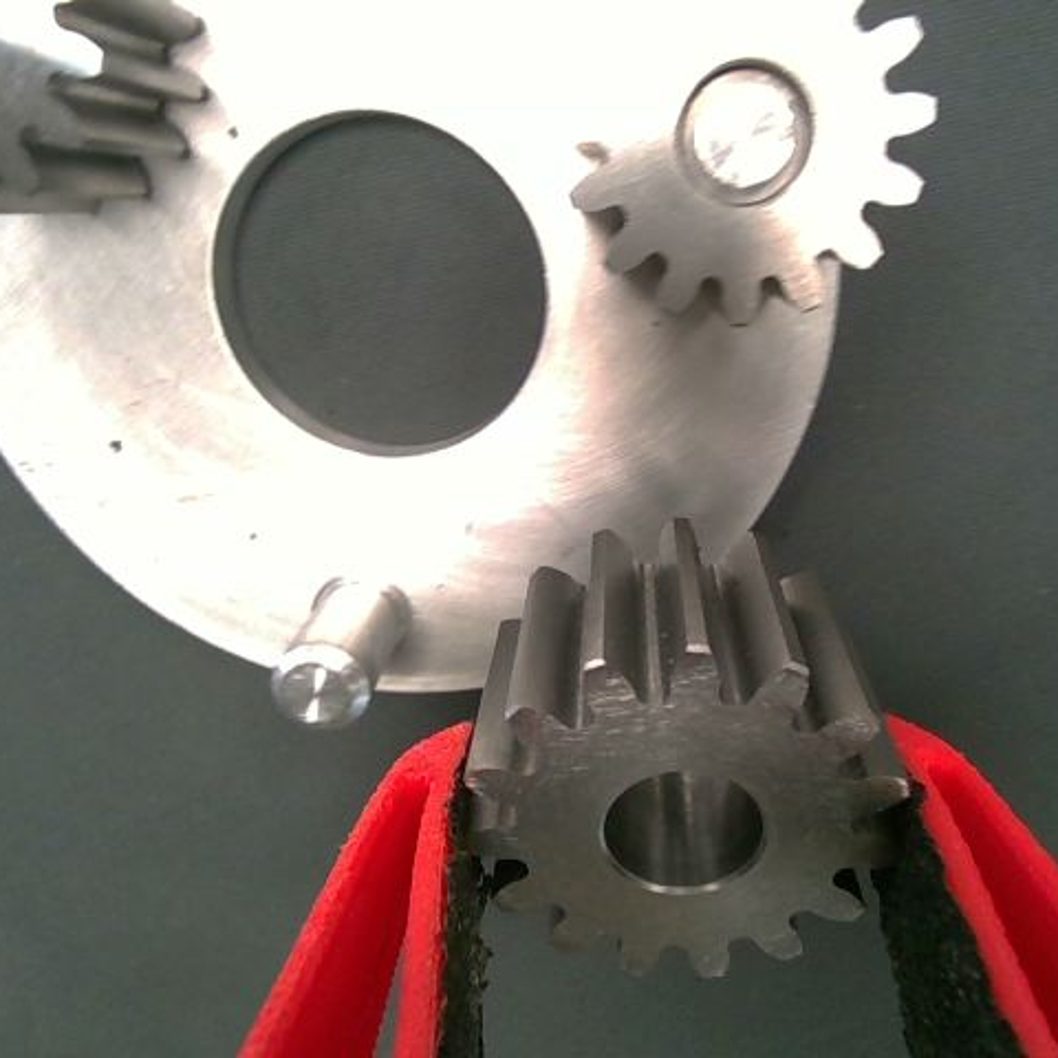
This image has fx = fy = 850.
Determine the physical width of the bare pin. Approx. 0.5 inches
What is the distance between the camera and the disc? Approx. 5.3 inches
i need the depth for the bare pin Approx. 4.8 inches
